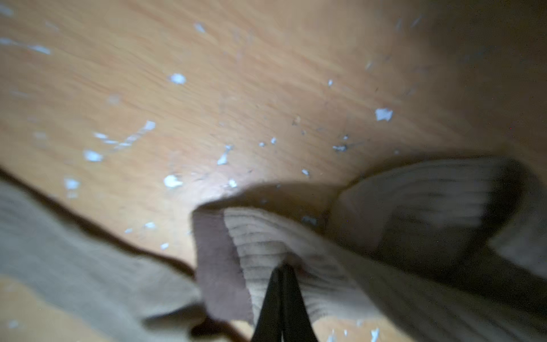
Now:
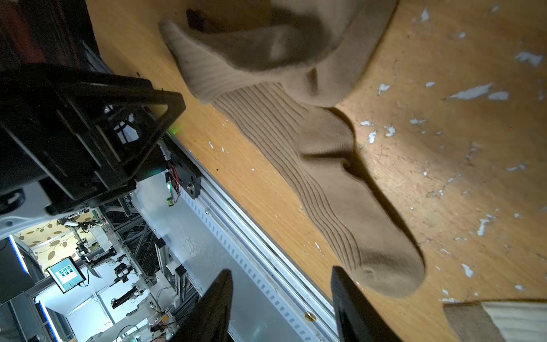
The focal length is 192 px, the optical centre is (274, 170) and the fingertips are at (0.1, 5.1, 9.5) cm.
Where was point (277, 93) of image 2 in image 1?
[91, 249]
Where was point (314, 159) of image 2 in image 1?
[159, 327]
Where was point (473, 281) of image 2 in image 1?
out of view
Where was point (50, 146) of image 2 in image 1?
out of view
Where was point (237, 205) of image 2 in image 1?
out of view
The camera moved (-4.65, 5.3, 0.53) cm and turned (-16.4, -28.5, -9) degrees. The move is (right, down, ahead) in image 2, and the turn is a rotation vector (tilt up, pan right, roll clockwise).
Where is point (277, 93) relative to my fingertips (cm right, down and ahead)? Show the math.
In image 1: (91, 249)
Lens distortion: small, but non-square pixels can throw off triangulation
Estimated depth ≈ 16.5 cm
Right of the camera ≈ 0.3 cm
Down from the camera ≈ -6.1 cm
Offset = (right, down, depth) − fingertips = (0.3, -6.1, 16.5) − (0.1, 5.1, 9.5) = (0.2, -11.2, 7.0) cm
Is that point where the fingertips would close? no
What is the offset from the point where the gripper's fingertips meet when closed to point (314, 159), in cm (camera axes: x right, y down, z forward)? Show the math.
In image 1: (159, 327)
Lens distortion: small, but non-square pixels can throw off triangulation
Estimated depth ≈ 16.5 cm
Right of the camera ≈ 3.5 cm
Down from the camera ≈ -0.8 cm
Offset = (right, down, depth) − fingertips = (3.5, -0.8, 16.5) − (0.1, 5.1, 9.5) = (3.4, -5.9, 7.0) cm
Is that point where the fingertips would close? no
